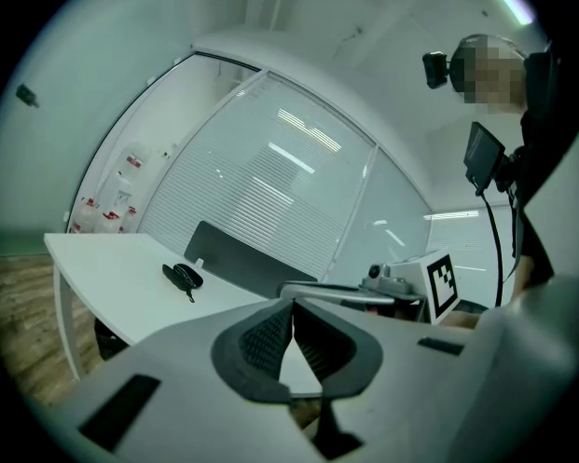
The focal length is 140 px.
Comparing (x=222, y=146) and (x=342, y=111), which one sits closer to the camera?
(x=222, y=146)

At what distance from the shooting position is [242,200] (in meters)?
0.789

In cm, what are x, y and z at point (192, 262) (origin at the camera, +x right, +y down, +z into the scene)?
(-52.8, 16.7, 67.3)

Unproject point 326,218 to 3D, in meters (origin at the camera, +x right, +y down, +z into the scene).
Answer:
(0.253, -0.089, 0.935)

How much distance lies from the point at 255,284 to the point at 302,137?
1.042 m

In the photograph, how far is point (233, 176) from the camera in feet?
2.550

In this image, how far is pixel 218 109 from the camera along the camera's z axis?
737 mm

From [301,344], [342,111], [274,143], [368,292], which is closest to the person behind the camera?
[301,344]

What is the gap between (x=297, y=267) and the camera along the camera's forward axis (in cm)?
86.3

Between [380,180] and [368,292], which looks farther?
[380,180]

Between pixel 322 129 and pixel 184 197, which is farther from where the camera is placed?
pixel 322 129

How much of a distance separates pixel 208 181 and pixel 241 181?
0.653ft

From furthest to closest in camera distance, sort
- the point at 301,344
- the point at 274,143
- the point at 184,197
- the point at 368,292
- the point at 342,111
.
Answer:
1. the point at 342,111
2. the point at 274,143
3. the point at 184,197
4. the point at 368,292
5. the point at 301,344

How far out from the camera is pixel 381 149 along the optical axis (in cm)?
113.6

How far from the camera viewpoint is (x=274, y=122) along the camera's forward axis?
2.820 ft

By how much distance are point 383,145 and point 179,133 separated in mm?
1858

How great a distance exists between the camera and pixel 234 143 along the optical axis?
781 mm

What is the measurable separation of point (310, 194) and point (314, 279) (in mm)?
553

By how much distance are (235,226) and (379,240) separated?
112.1 cm

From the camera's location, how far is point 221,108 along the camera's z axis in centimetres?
75.4

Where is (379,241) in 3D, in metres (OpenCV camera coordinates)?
(0.755, 0.086, 1.071)

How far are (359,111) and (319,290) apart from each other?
1.775 meters

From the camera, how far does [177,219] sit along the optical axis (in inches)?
26.74
